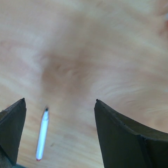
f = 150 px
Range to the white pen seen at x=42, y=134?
21.8 cm, roughly.
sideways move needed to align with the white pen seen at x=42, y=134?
Just about 2.7 cm left.
